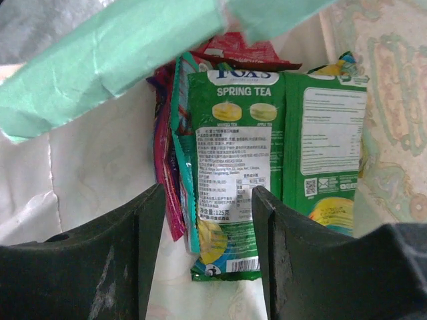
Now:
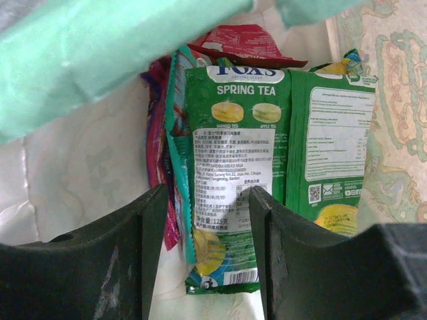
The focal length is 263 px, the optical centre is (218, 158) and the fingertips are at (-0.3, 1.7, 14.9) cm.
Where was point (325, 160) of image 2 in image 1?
[320, 155]
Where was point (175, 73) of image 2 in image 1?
[179, 78]
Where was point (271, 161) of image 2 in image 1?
[268, 157]
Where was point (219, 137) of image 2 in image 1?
[219, 134]
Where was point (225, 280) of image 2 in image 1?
[227, 267]
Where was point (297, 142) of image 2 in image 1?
[292, 139]
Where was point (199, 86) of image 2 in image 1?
[200, 89]
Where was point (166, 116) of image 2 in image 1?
[171, 117]
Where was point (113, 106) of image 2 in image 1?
[124, 108]
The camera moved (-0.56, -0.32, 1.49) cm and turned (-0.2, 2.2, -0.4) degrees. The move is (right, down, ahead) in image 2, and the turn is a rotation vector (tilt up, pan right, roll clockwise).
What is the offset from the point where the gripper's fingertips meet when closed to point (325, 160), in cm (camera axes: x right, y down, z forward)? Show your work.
Same point in image 1: (320, 155)
Lens distortion: small
Without the rotation = (320, 155) rotated by (0.2, -2.2, 0.4) degrees = (309, 155)
Parallax in x = 309 - 325 = -16 px
Pixels from centre = 309 - 218 = 91 px
Depth = (focal length * move right - pixels from centre * move ahead) / parallax = (263 * (-0.56) - 91 * 1.49) / (-16) = (-147.28 - 135.59) / (-16) = -282.87 / (-16) = 17.7 cm
Right of the camera = (x - centre x) * depth / focal length = (325 - 218) * 17.7 / 263 = 7.2 cm
Down from the camera = (y - centre y) * depth / focal length = (160 - 158) * 17.7 / 263 = 0.1 cm
From the fingertips = (right, down, depth) - fingertips = (7.2, 0.1, 17.7) - (-0.3, 1.7, 14.9) = (7.5, -1.6, 2.8) cm
Between the fingers? no
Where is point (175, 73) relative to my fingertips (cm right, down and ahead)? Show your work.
Same point in image 1: (179, 78)
Lens distortion: small
Without the rotation = (179, 78) rotated by (0.2, -2.2, 0.4) degrees = (169, 76)
Parallax in x = 169 - 175 = -6 px, too small to triangulate
Estimated depth: about 15.4 cm
Right of the camera = (x - centre x) * depth / focal length = (175 - 218) * 15.4 / 263 = -2.5 cm
Down from the camera = (y - centre y) * depth / focal length = (73 - 158) * 15.4 / 263 = -5.0 cm
From the fingertips = (right, down, depth) - fingertips = (-2.5, -5.0, 15.4) - (-0.3, 1.7, 14.9) = (-2.2, -6.7, 0.5) cm
Between the fingers? no
